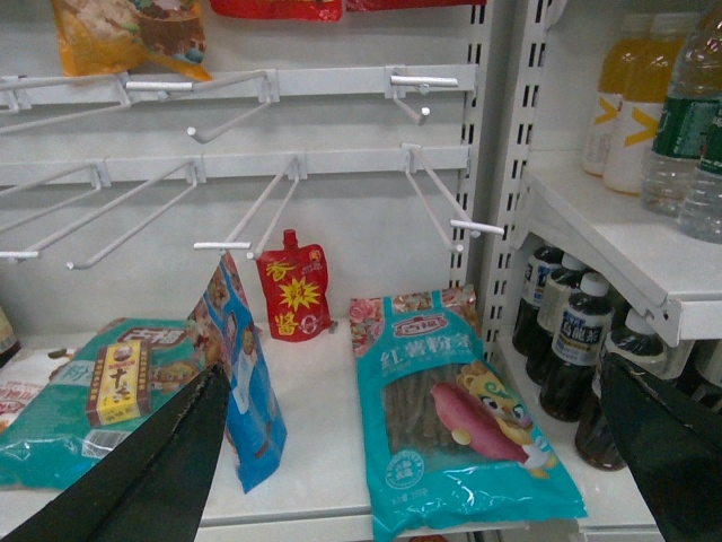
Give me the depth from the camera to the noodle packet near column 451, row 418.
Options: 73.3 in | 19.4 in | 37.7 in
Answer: 19.4 in
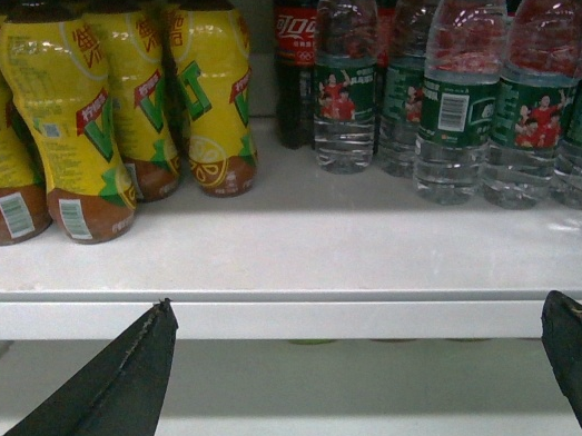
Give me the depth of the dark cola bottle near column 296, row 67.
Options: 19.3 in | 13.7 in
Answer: 19.3 in
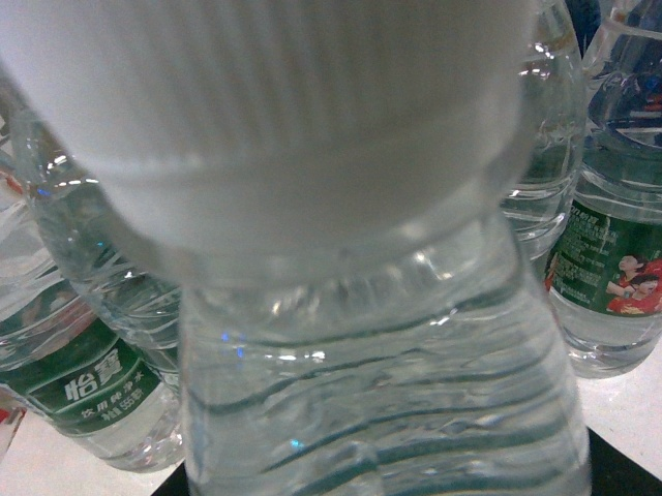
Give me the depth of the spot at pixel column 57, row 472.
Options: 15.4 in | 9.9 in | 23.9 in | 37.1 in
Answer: 9.9 in
